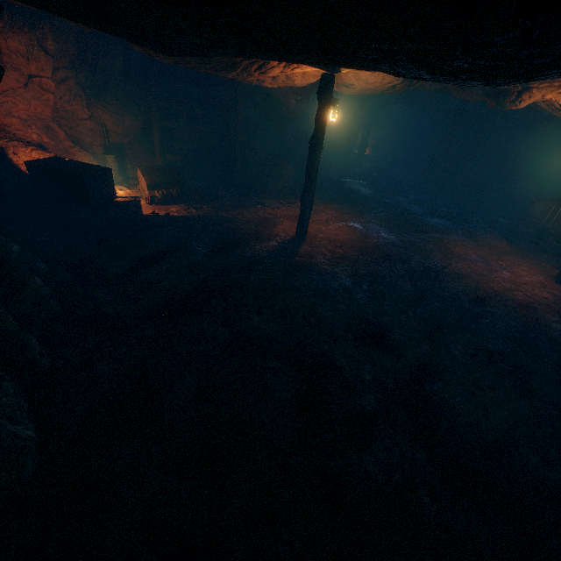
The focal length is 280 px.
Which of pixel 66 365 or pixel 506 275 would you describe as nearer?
pixel 66 365

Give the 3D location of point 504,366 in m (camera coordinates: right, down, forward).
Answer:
(4.66, 1.80, 5.83)

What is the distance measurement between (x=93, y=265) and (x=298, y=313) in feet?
17.4

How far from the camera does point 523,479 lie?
4.00 m

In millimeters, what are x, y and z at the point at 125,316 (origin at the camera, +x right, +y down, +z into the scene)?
(-3154, 742, 5719)

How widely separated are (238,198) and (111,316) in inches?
327

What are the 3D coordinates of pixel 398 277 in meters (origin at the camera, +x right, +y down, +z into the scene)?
(3.51, -0.09, 8.36)

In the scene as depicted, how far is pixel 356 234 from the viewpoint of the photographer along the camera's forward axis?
1055cm

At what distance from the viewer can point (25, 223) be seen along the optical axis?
8258mm

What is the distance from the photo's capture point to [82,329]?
541cm

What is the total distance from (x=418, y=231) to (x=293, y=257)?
6335 millimetres

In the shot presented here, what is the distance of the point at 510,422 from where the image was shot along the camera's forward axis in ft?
15.6

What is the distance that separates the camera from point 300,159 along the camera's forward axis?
16047 millimetres

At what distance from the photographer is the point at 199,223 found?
9828 mm

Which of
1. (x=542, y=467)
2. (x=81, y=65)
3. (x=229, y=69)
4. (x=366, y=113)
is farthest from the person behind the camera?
(x=366, y=113)

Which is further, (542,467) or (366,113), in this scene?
(366,113)

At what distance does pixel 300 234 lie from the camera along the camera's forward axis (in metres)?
9.86

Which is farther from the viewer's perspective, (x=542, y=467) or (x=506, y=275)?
(x=506, y=275)

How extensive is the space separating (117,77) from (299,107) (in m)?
7.58

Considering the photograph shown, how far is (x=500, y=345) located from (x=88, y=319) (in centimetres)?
883

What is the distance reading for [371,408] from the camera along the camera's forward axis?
4.53 meters

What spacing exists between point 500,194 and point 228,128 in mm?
14728

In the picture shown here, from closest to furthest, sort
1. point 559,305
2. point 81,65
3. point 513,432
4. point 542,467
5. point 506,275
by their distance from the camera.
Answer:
point 542,467 < point 513,432 < point 559,305 < point 506,275 < point 81,65
